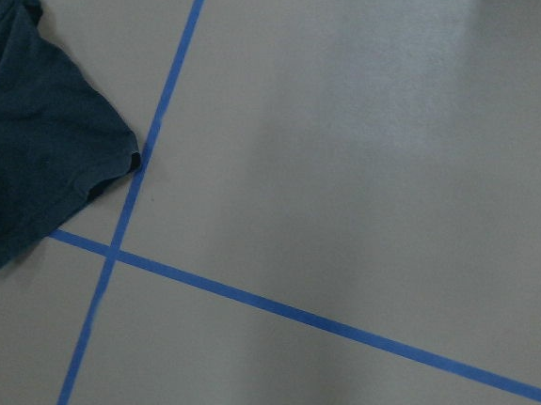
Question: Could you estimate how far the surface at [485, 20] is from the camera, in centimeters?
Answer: 37.7 cm

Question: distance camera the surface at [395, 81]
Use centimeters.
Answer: 38.1 cm

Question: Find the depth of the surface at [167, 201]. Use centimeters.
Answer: 39.7 cm

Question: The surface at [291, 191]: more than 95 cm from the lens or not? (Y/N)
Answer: N

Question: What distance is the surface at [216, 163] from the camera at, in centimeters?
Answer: 39.4 cm

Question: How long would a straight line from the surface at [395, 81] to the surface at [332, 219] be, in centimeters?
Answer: 13.4 cm

